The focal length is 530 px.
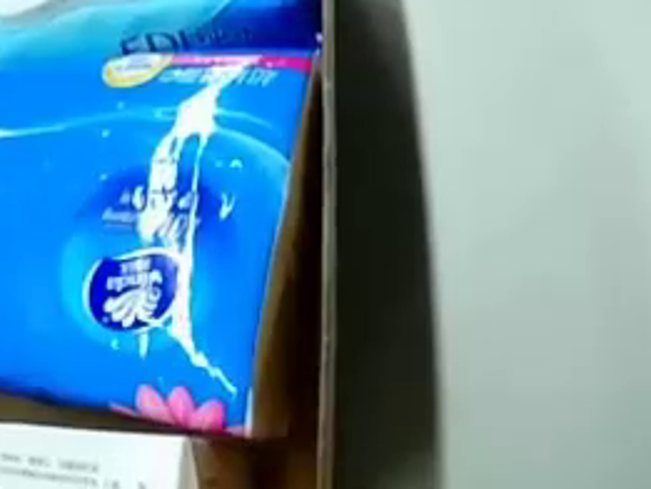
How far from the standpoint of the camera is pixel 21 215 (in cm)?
11.2

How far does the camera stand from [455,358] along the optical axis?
15.4 centimetres

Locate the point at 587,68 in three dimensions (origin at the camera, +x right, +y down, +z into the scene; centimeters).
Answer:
(11.2, -8.2, 20.1)

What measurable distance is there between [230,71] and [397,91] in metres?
0.088

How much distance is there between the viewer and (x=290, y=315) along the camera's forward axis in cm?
11.6

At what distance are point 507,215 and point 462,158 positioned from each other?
1.03 inches

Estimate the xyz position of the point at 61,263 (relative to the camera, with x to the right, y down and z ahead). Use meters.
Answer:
(-0.058, 0.002, 0.106)

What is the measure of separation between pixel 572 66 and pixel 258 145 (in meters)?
0.159

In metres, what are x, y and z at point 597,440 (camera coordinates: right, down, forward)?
(0.087, 0.058, 0.142)

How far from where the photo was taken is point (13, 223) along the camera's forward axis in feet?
0.365

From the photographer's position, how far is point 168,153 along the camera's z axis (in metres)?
0.114

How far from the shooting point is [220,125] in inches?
4.57

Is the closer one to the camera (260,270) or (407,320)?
(260,270)

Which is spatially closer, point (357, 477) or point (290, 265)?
point (290, 265)

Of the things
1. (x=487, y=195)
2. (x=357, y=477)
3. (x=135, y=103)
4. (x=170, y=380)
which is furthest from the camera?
(x=487, y=195)

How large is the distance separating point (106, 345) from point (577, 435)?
13.7 cm

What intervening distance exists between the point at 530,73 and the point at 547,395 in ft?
0.423

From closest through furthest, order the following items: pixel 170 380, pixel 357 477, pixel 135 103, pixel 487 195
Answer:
pixel 170 380 < pixel 135 103 < pixel 357 477 < pixel 487 195

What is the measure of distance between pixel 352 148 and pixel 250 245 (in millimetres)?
90

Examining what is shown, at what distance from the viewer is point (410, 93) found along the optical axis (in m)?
0.194

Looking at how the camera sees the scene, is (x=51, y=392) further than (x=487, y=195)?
No

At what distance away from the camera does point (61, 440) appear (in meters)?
0.085

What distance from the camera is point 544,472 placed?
0.139m
